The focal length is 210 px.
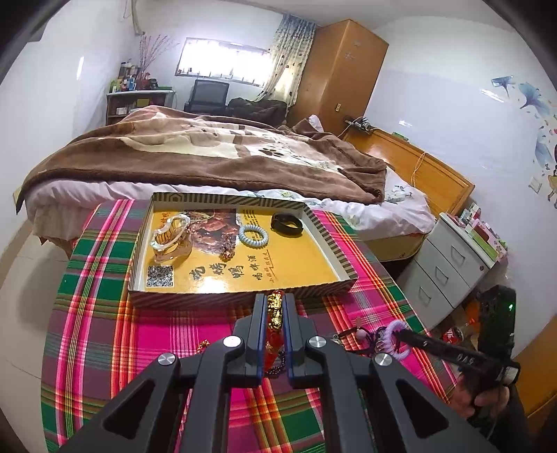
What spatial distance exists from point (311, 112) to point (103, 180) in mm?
2118

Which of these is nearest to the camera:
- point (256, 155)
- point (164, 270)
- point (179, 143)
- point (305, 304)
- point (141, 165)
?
point (164, 270)

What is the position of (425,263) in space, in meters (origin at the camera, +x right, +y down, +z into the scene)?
(0.798, 0.105, 0.945)

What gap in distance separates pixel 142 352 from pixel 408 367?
357 mm

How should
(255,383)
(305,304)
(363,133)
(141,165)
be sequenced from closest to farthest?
1. (255,383)
2. (305,304)
3. (141,165)
4. (363,133)

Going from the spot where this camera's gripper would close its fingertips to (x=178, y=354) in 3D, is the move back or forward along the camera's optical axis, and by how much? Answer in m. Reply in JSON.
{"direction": "forward", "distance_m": 0.059}

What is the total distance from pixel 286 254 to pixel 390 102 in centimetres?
214.4

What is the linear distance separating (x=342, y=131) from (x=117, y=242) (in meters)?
2.299

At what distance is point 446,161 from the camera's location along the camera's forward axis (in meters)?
1.111

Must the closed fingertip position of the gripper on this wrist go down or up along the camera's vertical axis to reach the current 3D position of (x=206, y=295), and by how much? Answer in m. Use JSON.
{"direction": "down", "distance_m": 0.023}

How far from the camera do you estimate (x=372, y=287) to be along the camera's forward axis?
367 mm

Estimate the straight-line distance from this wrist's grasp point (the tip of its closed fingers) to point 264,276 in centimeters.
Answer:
18.3

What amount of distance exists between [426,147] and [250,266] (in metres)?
1.748

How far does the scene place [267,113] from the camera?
2.081 m

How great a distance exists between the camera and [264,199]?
440 millimetres

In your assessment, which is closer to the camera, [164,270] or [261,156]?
[164,270]

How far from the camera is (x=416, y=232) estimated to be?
0.941 metres

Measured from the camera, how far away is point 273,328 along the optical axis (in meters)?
0.118

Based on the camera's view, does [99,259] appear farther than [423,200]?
No

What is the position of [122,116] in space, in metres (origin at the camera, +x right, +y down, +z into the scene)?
(-1.635, -1.356, 1.523)

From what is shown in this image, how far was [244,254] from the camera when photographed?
1.097ft

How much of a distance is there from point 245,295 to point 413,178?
1.639m

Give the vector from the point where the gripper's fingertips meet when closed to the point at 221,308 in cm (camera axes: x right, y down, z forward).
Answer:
(-6.8, 4.6, 12.3)

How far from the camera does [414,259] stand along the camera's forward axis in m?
1.011

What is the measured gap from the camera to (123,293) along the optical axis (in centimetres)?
21.7

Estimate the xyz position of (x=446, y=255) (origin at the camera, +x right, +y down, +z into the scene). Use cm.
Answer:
(85.6, 6.0, 82.3)

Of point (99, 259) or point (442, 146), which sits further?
point (442, 146)
